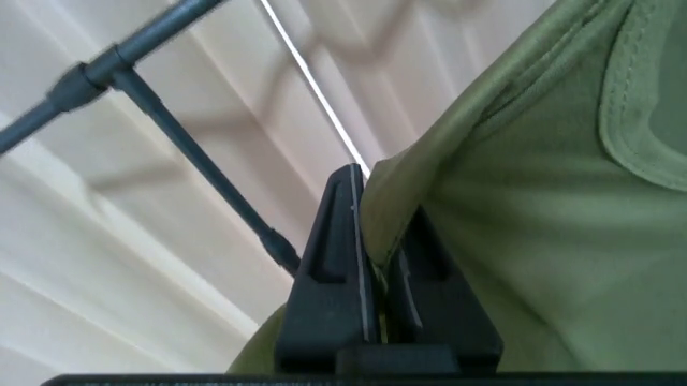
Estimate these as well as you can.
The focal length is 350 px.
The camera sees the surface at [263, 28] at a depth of 48 centimetres.
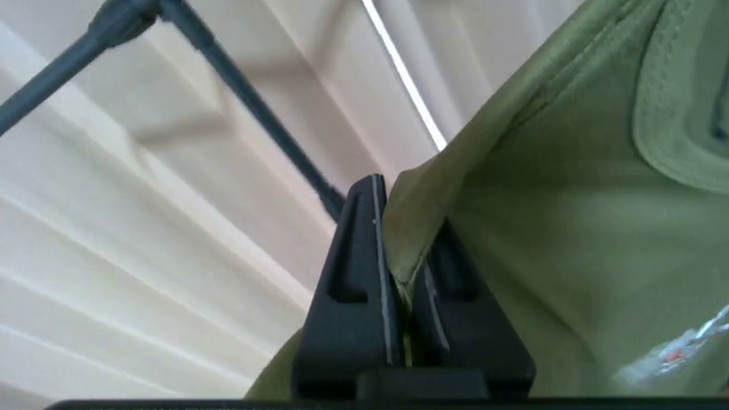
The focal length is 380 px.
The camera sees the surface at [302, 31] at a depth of 53 centimetres.
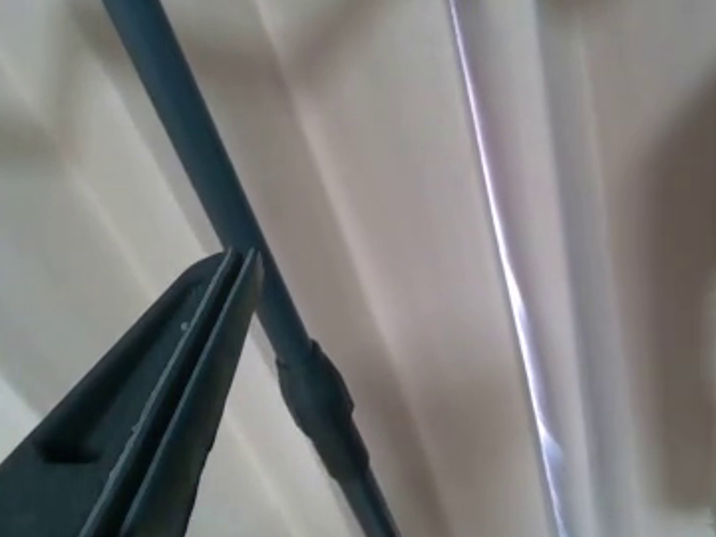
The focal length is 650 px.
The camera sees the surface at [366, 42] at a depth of 44 centimetres.
